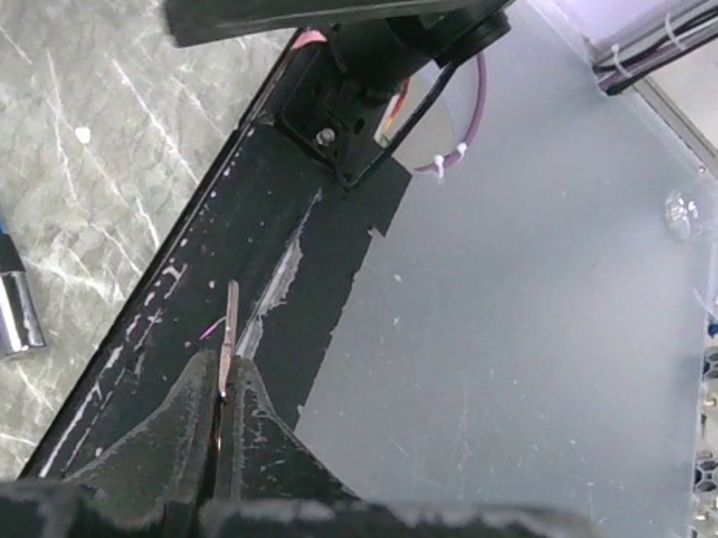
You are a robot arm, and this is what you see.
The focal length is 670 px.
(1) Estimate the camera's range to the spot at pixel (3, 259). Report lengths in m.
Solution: about 0.300 metres
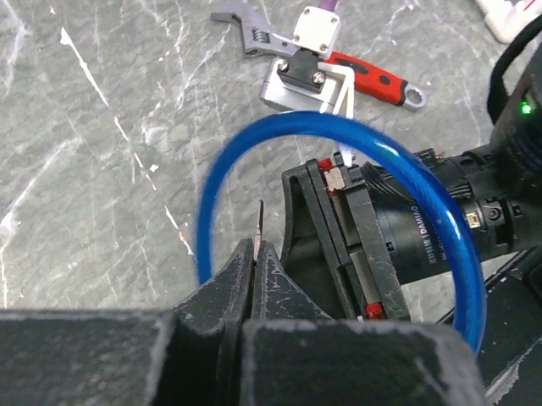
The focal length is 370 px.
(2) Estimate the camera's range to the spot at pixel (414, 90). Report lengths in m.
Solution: about 0.416 metres
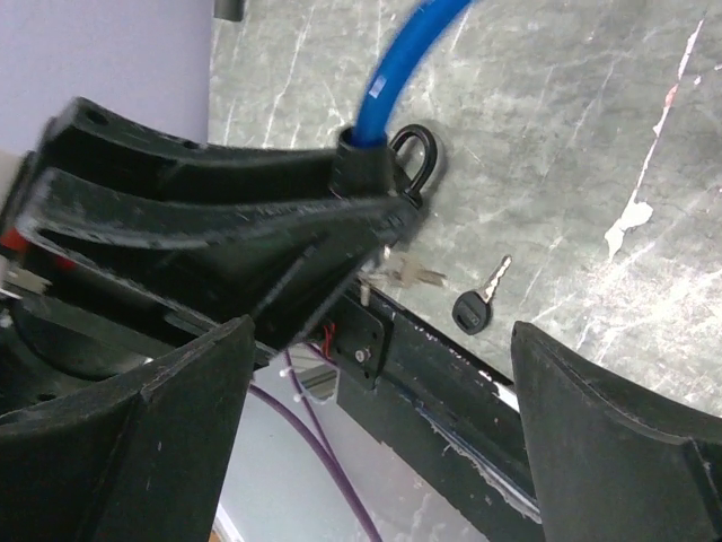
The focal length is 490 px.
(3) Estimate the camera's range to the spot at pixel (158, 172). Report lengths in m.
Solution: about 0.181 metres
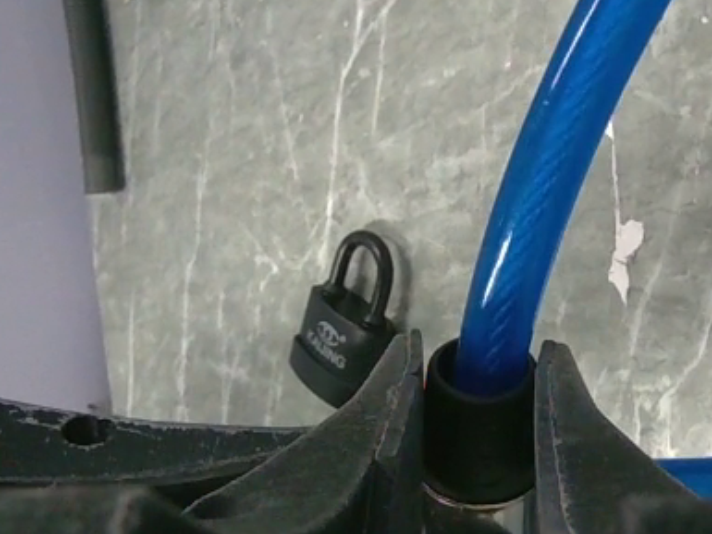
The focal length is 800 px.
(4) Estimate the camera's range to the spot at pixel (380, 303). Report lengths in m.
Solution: about 0.404 metres
